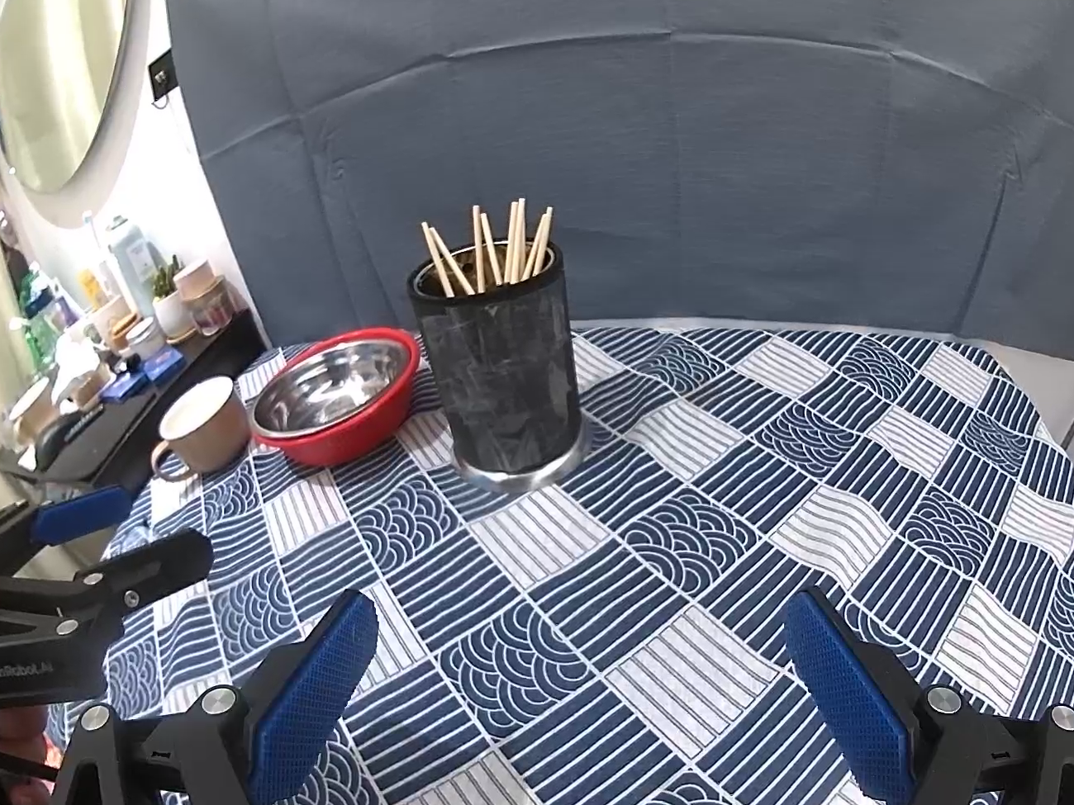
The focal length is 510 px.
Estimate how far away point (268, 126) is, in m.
0.416
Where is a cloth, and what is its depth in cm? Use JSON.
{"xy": [577, 749], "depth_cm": 24.2}
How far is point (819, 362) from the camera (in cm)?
47.0
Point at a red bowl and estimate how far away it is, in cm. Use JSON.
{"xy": [353, 436], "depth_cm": 39.5}
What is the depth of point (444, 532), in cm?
36.2
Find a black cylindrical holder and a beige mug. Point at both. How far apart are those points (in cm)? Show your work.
Black cylindrical holder: pixel (500, 347), depth ≈ 31.1 cm
Beige mug: pixel (206, 425), depth ≈ 40.6 cm
Difference across the image ≈ 32.0 cm
Depth difference = 40.6 - 31.1 = 9.5 cm
Total distance = sqrt(difference across the image^2 + depth difference^2) = sqrt(32.0^2 + 9.5^2) = 33.4 cm
